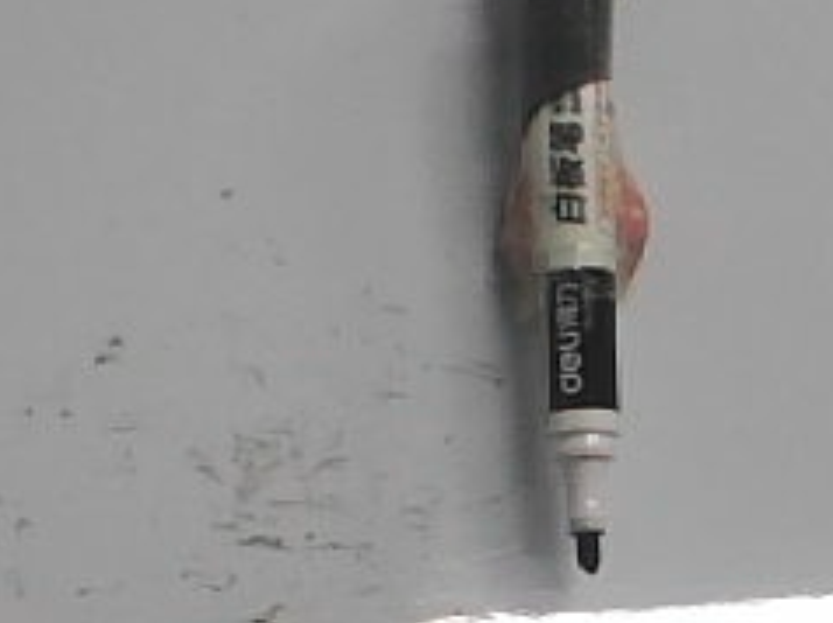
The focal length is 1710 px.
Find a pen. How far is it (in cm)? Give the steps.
Location: (579, 218)
Edge pixels: (509, 227), (642, 227)
Size in the image = 642 - 509 = 133 px
Real size ~ 2.7 cm
Depth = focal length * real size / size in the image = 1710 * 2.7 / 133 = 34.7 cm
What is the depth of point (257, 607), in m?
0.344
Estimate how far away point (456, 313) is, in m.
0.356
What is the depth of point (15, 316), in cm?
35.3
